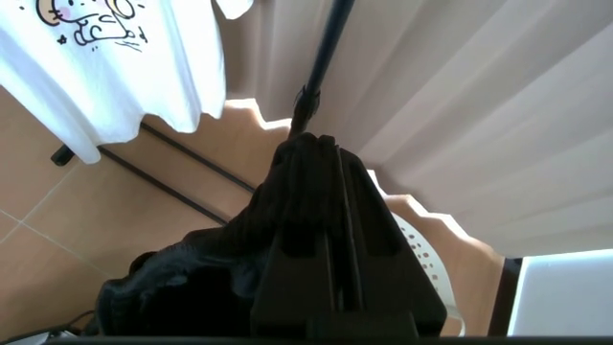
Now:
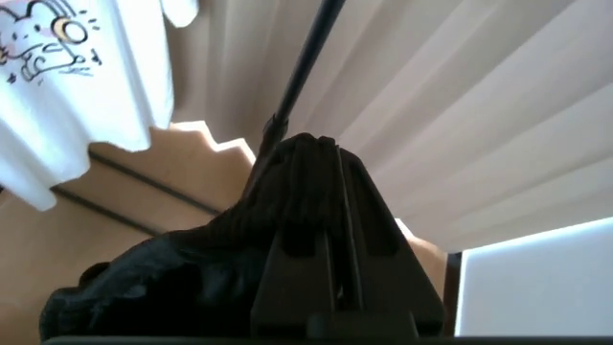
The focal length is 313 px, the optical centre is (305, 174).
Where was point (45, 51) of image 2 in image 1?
[101, 21]
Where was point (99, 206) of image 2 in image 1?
[151, 176]
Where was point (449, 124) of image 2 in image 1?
[516, 109]
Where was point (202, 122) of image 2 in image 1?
[253, 100]
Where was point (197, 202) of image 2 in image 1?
[241, 180]
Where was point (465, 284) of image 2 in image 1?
[522, 294]
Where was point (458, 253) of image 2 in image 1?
[517, 259]
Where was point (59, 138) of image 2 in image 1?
[112, 107]
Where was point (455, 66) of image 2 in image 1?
[529, 39]
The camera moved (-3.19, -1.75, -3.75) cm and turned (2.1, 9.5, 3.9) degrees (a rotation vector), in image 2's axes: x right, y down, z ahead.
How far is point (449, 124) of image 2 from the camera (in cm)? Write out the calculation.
Match in image 1: (516, 109)
Lens distortion: small
With the camera's turn undone = (516, 109) rotated by (-2.1, -9.5, -3.9) degrees = (443, 115)
Shift in y = 115 - 124 = -9 px, too small to triangulate
Depth ≈ 83.7 cm
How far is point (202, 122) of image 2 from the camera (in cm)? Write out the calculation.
Match in image 1: (253, 100)
Lens distortion: small
With the camera's turn undone = (253, 100) rotated by (-2.1, -9.5, -3.9) degrees = (194, 115)
Shift in x = 194 - 202 = -8 px, too small to triangulate
Depth ≈ 126.2 cm
